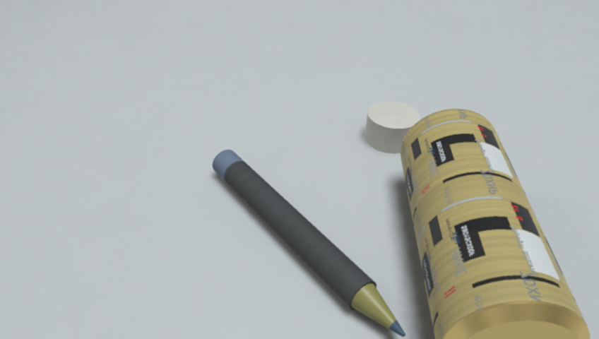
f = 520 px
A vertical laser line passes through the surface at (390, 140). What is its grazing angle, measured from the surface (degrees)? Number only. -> 0
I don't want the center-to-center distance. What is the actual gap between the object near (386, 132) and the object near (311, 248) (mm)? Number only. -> 82
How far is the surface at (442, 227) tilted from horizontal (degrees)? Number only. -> 51
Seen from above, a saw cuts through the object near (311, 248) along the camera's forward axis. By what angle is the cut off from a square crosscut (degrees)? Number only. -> 53
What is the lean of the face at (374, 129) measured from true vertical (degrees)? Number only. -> 0
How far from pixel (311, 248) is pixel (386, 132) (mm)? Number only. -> 110
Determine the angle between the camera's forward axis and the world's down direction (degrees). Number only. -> 52
